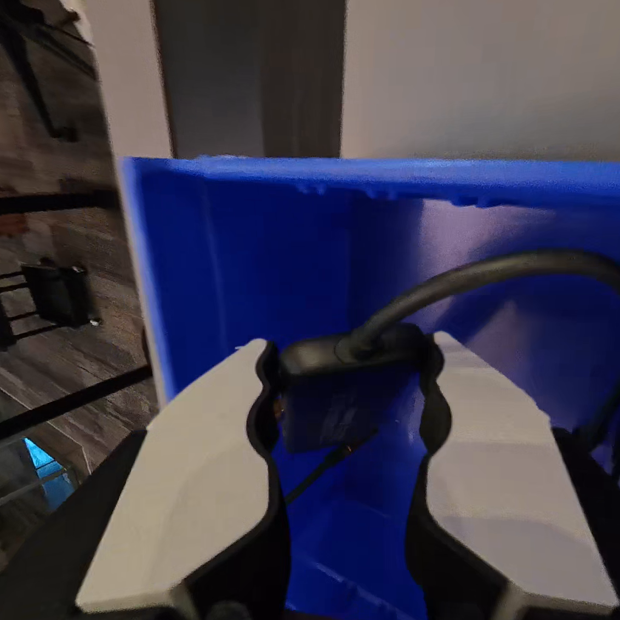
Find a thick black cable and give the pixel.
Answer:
(561, 263)

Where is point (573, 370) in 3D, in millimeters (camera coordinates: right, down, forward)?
(107, 26, 166)

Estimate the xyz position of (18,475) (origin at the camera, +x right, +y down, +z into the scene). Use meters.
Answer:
(-2.287, 1.372, 3.563)

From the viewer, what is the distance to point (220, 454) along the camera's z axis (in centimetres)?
8.3

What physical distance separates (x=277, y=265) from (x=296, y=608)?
0.553 ft

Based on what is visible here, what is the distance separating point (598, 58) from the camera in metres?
0.146

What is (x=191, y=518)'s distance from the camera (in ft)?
0.228

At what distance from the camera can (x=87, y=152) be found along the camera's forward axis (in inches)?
71.54

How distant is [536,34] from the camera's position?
15.5cm

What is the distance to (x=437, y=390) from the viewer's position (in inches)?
3.82

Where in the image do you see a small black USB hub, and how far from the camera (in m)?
(335, 412), 0.130 m

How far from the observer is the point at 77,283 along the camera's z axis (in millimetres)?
2112

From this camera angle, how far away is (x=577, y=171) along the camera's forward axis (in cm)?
6.8
